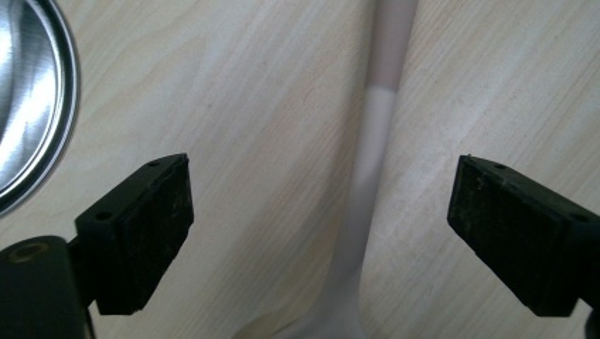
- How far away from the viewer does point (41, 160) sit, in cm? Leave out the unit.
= 14.8
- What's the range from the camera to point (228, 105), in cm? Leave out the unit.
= 15.1
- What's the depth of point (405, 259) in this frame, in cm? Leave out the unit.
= 14.9
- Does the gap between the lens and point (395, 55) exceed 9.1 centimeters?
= yes
